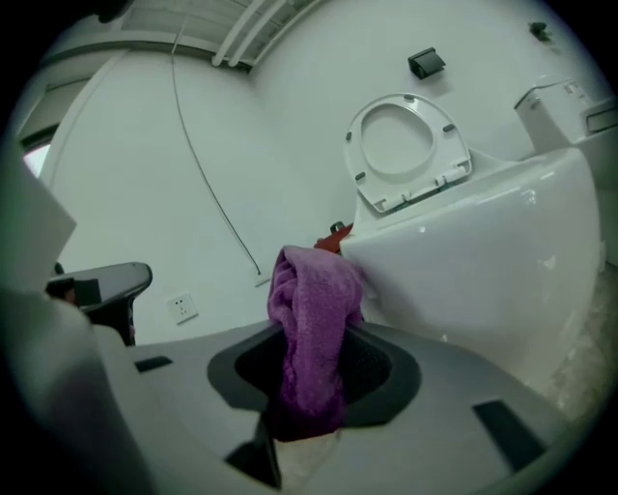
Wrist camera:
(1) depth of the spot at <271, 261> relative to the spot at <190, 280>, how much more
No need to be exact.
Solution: 27 centimeters
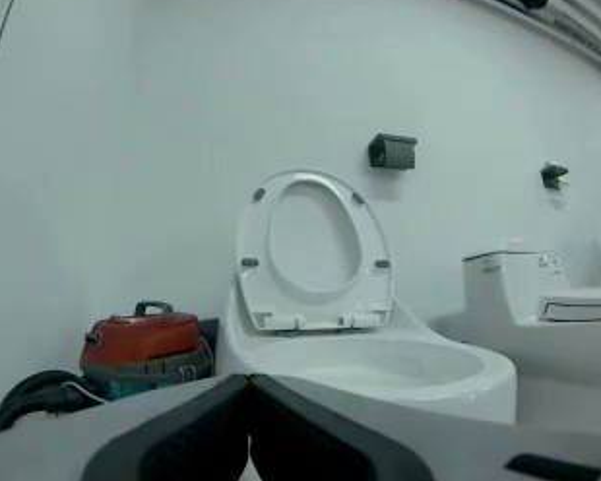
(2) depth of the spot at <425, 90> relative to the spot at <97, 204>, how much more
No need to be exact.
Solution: 52 centimeters
